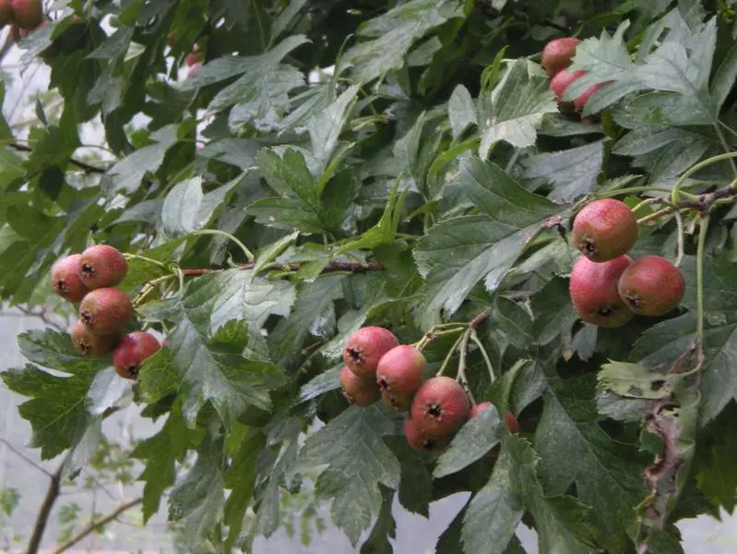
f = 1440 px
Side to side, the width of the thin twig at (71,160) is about 0.2cm.
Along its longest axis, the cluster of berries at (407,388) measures 4.8cm.
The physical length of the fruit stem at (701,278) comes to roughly 2.9cm.
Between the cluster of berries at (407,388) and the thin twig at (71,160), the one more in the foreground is the cluster of berries.
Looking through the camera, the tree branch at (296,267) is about 41.4cm away.
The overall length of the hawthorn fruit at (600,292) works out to 1.8cm.
